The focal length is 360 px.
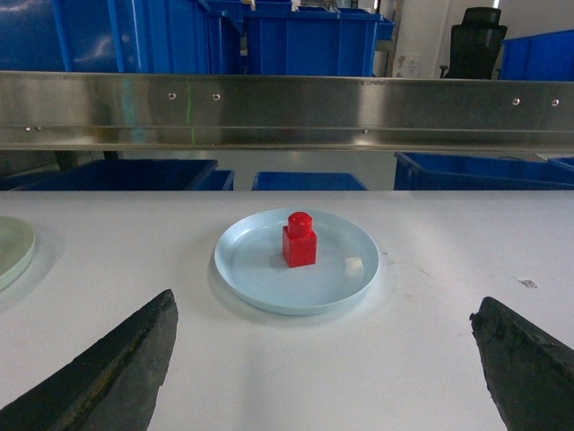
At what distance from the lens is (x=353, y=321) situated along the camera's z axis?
0.34 metres

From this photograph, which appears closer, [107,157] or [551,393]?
[551,393]

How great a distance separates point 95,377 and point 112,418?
10 mm

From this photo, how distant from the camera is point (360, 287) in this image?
37.5 cm

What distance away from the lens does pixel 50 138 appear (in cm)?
48.9

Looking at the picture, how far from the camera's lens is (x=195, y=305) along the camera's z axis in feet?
1.16

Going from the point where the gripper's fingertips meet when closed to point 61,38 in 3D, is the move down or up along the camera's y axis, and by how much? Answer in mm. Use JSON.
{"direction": "up", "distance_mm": 243}

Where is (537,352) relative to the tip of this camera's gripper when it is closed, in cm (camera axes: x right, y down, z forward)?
(4.3, 0.5, -2.5)

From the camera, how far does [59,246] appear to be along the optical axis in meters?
0.43

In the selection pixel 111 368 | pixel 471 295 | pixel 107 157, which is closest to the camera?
pixel 111 368

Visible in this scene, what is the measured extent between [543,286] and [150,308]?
43.8 centimetres

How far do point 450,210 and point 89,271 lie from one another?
1.612 ft

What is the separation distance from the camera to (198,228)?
1.567 ft

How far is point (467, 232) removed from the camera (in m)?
0.49

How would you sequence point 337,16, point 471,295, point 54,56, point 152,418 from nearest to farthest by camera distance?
point 152,418, point 471,295, point 54,56, point 337,16

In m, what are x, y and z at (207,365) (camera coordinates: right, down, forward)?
(-0.071, 0.119, 0.297)

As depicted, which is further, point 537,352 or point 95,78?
point 95,78

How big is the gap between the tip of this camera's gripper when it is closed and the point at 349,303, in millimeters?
262

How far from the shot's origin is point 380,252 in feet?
1.45

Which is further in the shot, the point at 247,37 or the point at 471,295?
the point at 247,37

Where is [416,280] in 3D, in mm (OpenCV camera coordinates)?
(136, 65, 397)

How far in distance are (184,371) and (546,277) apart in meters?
0.40

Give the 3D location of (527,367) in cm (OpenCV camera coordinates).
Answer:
(5.2, 3.2, 7.9)

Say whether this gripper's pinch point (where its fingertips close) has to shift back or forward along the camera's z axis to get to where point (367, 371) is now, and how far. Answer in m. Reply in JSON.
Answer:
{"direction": "forward", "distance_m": 0.194}

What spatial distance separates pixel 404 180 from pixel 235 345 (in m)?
0.72

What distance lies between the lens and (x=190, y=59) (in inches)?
26.16

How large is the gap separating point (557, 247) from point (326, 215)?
30.2 cm
